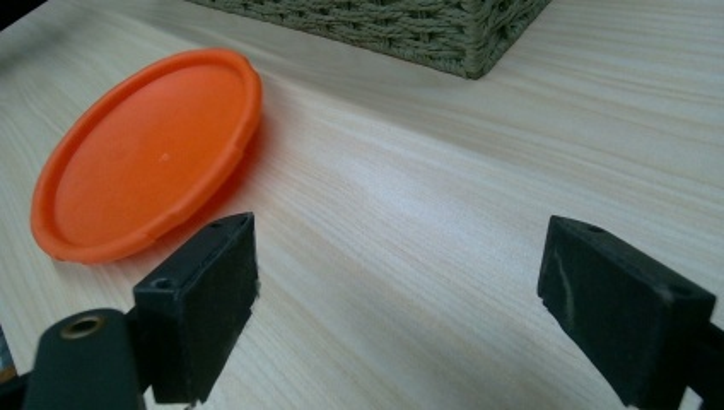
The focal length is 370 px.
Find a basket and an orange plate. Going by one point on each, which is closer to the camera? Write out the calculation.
Basket: pixel (453, 36), depth ≈ 18.1 cm
Orange plate: pixel (142, 161), depth ≈ 22.4 cm
Comparison: 18.1 < 22.4
Closer to the camera: basket
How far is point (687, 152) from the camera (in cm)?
14.0
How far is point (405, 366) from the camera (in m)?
0.129
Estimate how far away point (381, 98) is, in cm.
20.4
